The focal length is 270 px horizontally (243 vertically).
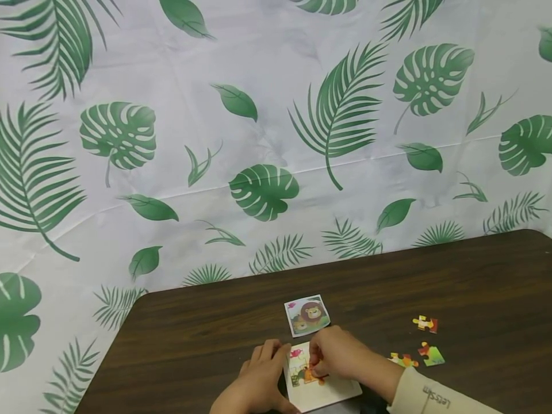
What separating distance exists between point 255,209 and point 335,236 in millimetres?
208

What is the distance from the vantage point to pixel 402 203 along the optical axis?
0.618m

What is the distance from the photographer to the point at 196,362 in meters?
0.509

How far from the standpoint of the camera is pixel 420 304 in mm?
515

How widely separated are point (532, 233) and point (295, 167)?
63.4 centimetres

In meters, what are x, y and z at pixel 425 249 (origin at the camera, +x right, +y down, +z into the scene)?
(0.383, 0.121, 0.671)

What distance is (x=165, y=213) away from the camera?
623mm

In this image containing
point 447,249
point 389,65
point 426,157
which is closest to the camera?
point 389,65

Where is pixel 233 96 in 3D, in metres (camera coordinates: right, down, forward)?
(-0.076, -0.223, 0.508)

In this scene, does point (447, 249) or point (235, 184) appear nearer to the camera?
point (235, 184)

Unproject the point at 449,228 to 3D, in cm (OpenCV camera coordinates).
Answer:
(43.8, 5.9, 65.6)

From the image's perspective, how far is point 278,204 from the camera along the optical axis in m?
0.619

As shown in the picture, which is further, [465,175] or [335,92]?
[465,175]

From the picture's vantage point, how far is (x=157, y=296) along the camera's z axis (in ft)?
2.287

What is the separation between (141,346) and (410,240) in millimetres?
639

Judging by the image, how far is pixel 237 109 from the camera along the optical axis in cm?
52.0

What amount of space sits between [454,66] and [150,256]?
2.522ft

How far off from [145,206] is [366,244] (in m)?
0.516

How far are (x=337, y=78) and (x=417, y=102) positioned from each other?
0.170 metres

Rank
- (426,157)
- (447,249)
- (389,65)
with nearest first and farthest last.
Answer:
1. (389,65)
2. (426,157)
3. (447,249)

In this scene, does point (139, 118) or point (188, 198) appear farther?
point (188, 198)

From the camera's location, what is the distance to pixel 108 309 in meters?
0.597

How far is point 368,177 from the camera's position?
1.960 ft
